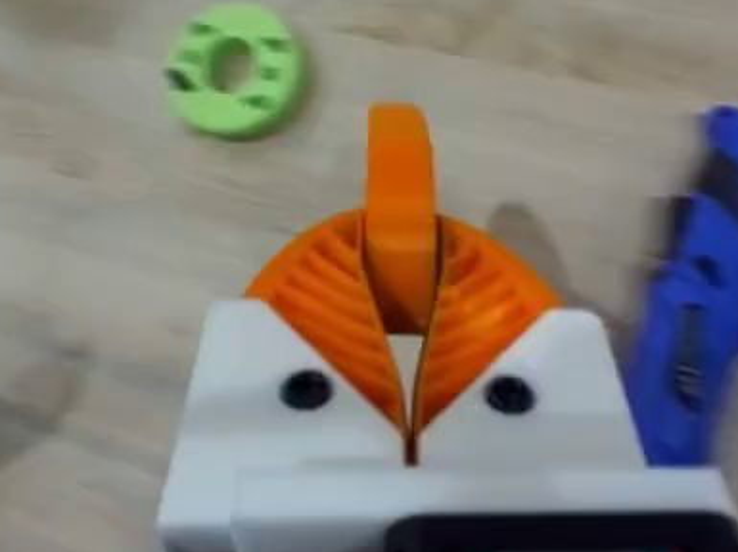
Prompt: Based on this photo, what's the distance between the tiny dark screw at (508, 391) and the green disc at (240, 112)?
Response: approx. 33.7cm

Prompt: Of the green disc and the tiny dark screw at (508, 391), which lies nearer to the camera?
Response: the tiny dark screw

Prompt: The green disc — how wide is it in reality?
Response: approx. 8.9cm

